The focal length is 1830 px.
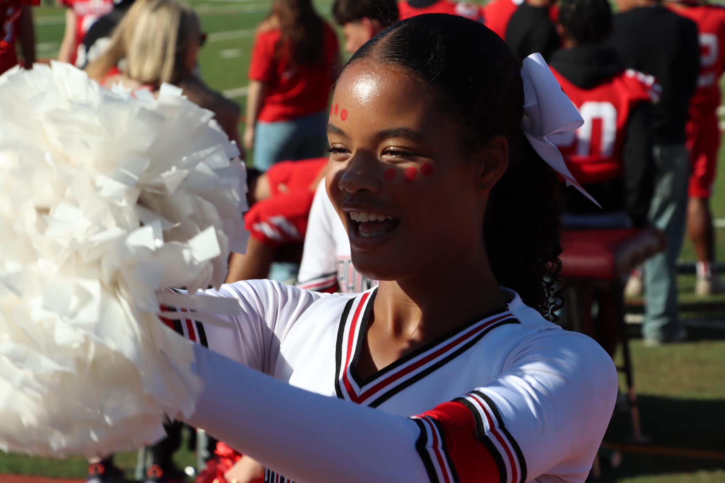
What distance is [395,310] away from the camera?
9.97ft

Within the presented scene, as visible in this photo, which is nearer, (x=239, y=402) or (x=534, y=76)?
(x=239, y=402)

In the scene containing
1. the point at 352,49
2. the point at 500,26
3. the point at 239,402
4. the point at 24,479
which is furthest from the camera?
the point at 500,26

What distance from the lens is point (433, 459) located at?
2.11 metres

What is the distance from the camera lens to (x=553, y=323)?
3.00 meters

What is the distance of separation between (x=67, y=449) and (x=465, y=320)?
1.24 m

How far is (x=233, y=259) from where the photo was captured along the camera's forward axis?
761cm

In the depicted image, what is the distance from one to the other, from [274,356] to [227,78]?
2675cm

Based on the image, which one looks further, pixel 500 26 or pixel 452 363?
pixel 500 26

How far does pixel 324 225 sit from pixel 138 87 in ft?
7.46

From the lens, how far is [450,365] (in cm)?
278

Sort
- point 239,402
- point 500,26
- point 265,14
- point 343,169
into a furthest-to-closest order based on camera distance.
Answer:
point 265,14 → point 500,26 → point 343,169 → point 239,402

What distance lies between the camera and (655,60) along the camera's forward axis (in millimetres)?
10758

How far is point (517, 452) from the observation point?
2.22 metres

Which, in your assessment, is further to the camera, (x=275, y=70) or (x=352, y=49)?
(x=275, y=70)

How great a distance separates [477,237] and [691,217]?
395 inches

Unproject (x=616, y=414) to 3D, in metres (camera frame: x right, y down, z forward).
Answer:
(1.28, 0.87, 9.17)

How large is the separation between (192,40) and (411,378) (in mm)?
5428

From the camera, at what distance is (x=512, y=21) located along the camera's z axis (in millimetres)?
10875

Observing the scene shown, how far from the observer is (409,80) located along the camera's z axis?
2707mm

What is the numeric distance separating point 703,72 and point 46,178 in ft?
36.1

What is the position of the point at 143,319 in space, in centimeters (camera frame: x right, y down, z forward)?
(-22, 8, 180)

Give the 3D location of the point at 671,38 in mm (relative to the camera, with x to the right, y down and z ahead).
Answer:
(1794, -1183, 10625)
